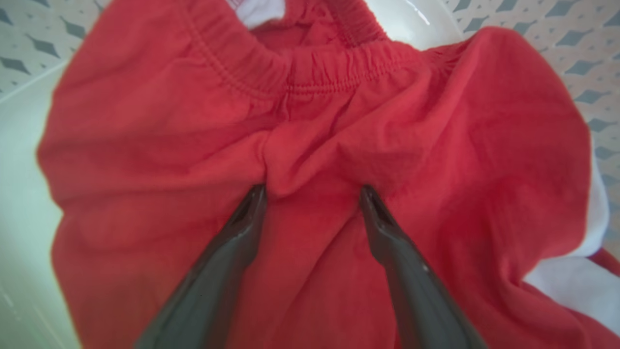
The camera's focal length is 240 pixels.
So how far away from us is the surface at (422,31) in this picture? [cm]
approximately 12.9cm
